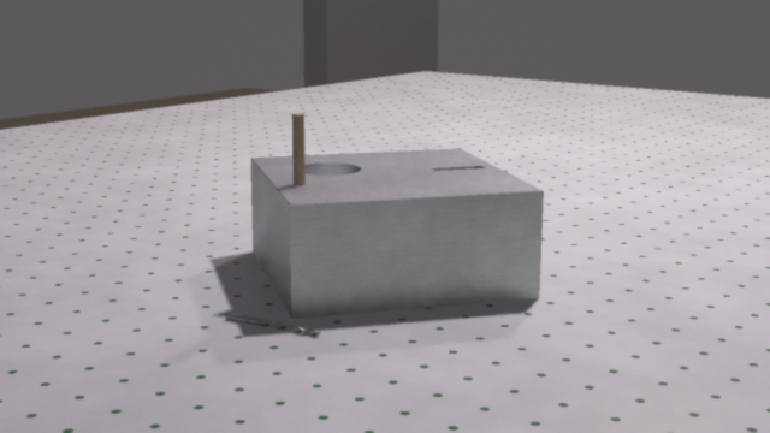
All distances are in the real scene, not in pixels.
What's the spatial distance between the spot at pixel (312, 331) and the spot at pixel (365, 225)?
56 millimeters

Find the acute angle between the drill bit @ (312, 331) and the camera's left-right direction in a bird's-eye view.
28°

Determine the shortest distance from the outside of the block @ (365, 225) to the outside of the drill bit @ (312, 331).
13 millimeters

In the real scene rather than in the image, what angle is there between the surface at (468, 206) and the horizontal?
90°

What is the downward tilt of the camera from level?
13°

